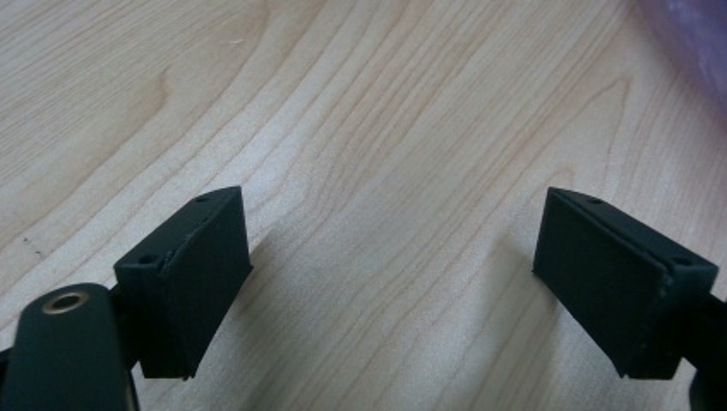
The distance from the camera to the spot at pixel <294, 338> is 94 mm.
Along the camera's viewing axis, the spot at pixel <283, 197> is 111 mm out.
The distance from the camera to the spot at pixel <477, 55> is 137 mm.
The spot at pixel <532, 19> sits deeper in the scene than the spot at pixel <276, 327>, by 51 mm.
